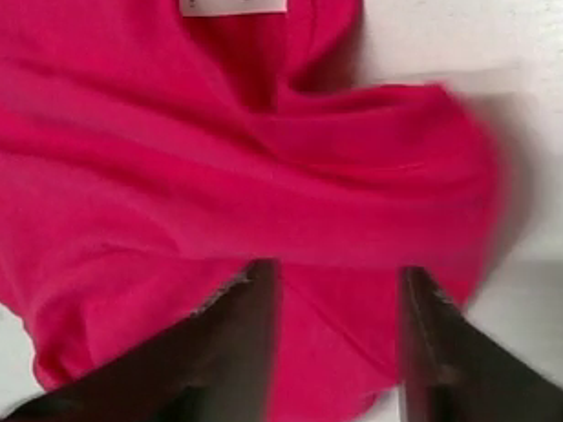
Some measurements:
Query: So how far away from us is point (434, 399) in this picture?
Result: 0.095m
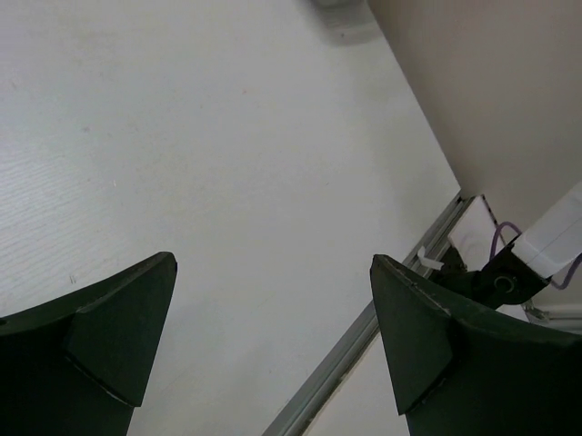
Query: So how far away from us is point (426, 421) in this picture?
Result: 0.092m
